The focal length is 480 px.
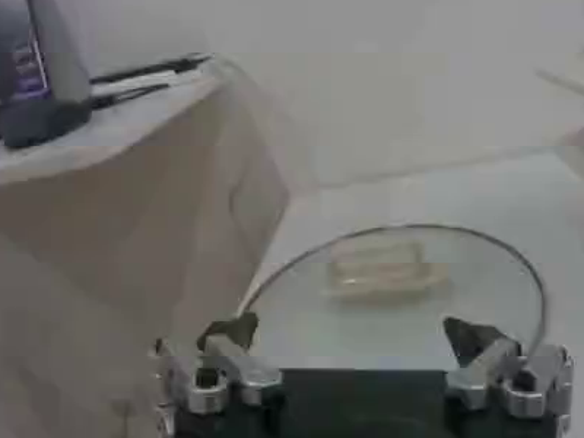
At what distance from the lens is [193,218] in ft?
2.759

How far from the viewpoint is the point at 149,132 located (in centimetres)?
49.7

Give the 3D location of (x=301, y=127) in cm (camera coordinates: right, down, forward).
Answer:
(1.6, -13.9, 73.0)

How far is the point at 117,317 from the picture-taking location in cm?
98.2

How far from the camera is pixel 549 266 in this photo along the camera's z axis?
0.435m

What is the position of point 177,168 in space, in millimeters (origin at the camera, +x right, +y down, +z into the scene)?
(-186, -83, 805)

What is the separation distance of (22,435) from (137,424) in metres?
0.220

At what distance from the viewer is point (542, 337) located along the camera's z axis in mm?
363

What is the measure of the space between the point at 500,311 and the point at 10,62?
2.394ft

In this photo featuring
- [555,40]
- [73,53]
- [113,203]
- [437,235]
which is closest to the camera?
[437,235]

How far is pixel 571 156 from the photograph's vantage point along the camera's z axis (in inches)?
13.19

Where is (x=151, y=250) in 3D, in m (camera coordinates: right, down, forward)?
(-0.252, 0.056, 0.891)

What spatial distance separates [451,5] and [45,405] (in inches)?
46.23

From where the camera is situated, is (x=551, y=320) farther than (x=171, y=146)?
No

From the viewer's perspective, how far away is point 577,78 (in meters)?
0.280

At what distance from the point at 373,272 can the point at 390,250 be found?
0.027m

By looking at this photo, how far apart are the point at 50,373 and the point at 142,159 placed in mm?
590

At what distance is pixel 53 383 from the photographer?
1.109 meters

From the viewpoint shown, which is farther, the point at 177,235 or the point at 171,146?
the point at 177,235

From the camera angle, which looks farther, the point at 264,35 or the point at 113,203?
the point at 113,203

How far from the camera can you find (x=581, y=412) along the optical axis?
11.91 inches

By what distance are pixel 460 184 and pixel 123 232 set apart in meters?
0.589

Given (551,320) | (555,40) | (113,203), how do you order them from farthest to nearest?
(113,203), (555,40), (551,320)
